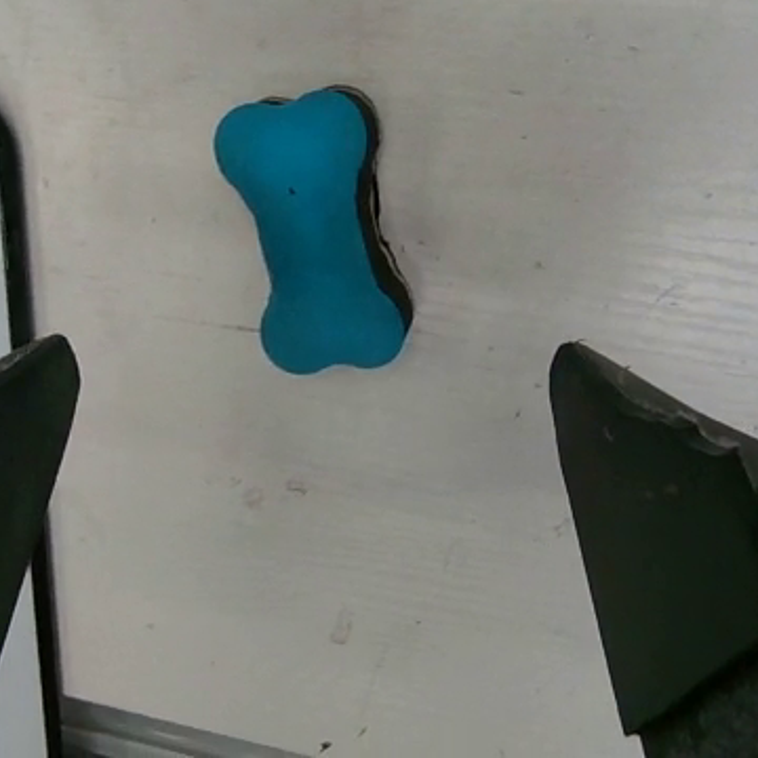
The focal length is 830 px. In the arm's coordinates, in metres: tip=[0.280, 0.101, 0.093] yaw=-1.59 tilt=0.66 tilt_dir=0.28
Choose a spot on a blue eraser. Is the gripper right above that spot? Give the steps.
Blue eraser: at (314, 232)
Spot straight below the gripper: (380, 264)
Gap right in the image ~ -0.016 m
Gap up in the image ~ 0.009 m
Image right, in the arm's axes = (cos(yaw), sin(yaw)) = (cos(-1.59), sin(-1.59)) = (-0.019, -1.000)
Image up, in the arm's axes = (-sin(yaw), cos(yaw)) = (1.000, -0.019)
Move = gap right * image right + gap up * image up = -0.016 * (-0.019, -1.000) + 0.009 * (1.000, -0.019) = (0.009, 0.016) m
Goal = tip + move = (0.280, 0.101) + (0.009, 0.016) = (0.289, 0.117) m
Distance to move = sqrt(0.009**2 + 0.016**2) = 0.018 m
Lined up (within 0.02 m)? 0.018 < 0.02, so yes
